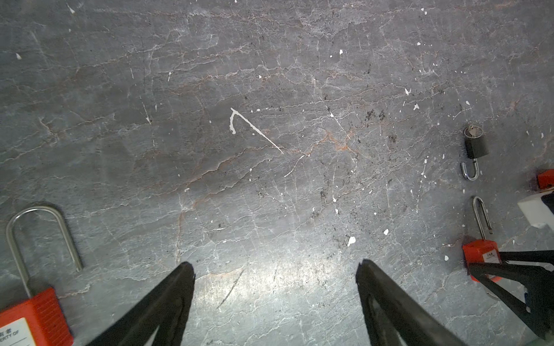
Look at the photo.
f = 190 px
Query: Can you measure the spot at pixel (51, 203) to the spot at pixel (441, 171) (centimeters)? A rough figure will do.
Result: 44 centimeters
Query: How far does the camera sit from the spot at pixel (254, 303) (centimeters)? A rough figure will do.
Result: 19 centimeters
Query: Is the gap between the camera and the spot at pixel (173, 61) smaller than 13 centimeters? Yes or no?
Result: no
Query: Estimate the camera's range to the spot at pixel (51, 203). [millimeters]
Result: 154 millimeters
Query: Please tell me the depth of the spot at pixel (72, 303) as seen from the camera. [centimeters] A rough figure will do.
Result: 15 centimeters
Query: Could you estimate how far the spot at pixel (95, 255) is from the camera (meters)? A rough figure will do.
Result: 0.16 meters
